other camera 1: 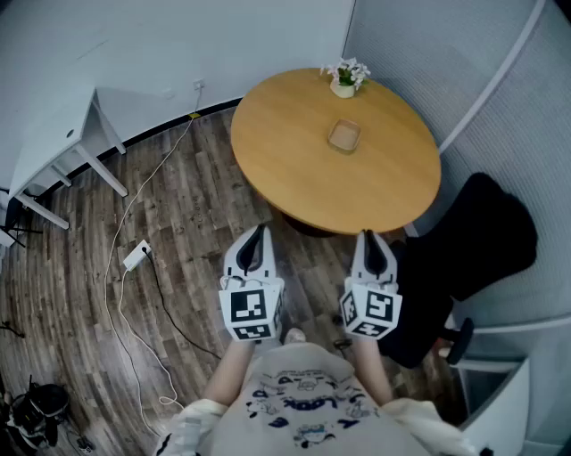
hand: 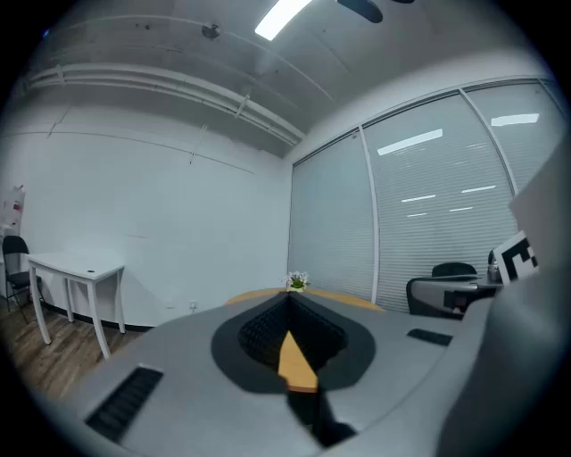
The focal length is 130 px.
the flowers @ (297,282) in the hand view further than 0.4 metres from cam yep
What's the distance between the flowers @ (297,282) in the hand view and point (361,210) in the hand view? 0.806 metres
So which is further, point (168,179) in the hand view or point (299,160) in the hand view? point (299,160) in the hand view
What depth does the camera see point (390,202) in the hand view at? 0.889 metres
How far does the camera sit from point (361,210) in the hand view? 1.085 metres
